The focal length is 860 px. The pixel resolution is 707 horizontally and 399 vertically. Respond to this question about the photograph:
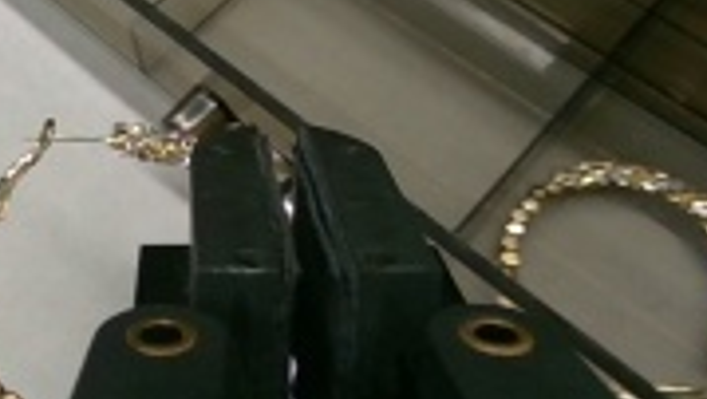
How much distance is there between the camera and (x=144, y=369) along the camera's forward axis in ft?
0.213

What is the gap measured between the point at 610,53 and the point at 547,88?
1.4 cm

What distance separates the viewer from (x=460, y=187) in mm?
170

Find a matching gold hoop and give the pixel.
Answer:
(665, 242)

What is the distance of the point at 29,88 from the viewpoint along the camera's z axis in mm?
172

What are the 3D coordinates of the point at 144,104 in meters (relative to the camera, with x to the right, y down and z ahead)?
(-0.044, -0.020, 0.173)

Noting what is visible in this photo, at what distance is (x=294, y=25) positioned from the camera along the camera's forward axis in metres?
0.183

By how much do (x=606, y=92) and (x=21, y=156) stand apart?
0.388 feet

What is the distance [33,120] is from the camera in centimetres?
16.9

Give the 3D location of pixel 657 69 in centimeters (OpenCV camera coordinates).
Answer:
(5.7, -2.5, 17.6)

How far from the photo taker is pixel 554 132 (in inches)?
6.96

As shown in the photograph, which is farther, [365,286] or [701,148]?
[701,148]

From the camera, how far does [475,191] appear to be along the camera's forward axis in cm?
17.0

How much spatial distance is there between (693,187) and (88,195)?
0.113 m

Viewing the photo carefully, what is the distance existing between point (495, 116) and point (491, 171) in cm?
1.3

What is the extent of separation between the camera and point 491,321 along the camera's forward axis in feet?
0.252
